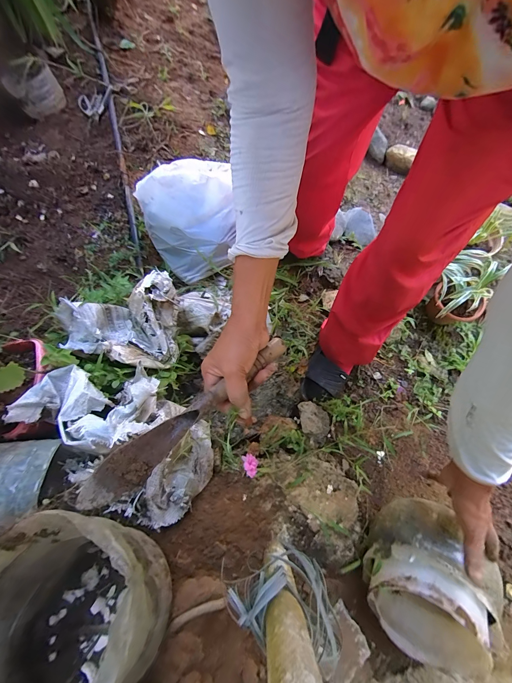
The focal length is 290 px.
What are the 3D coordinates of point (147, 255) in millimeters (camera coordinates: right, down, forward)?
(-337, -268, 895)

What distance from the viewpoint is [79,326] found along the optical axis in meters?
0.639

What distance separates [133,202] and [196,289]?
1.389 ft

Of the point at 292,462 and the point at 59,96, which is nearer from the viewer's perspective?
the point at 292,462

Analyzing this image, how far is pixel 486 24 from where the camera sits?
0.173m

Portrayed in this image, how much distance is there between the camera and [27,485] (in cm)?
41.0

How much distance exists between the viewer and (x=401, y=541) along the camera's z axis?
460 millimetres

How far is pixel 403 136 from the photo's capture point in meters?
1.200

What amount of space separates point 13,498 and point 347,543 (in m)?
0.556

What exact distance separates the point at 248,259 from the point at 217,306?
1.447 ft

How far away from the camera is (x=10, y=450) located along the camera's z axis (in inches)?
17.64

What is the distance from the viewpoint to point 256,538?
533 mm

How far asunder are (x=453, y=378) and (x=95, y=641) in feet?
3.203

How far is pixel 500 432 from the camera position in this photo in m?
0.315

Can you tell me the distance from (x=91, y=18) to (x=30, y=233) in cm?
118.8

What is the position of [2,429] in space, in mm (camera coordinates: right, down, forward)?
(-447, 156, 507)

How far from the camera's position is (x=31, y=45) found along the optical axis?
122.6cm

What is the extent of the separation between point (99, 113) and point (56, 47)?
0.473 m

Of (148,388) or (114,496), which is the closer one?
(114,496)

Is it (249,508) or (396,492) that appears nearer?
(249,508)

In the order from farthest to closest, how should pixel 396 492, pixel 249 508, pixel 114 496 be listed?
pixel 396 492 → pixel 249 508 → pixel 114 496

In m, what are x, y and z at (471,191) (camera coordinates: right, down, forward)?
(0.270, -0.188, 0.360)

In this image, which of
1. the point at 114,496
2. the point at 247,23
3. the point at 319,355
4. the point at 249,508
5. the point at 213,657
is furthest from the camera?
the point at 319,355
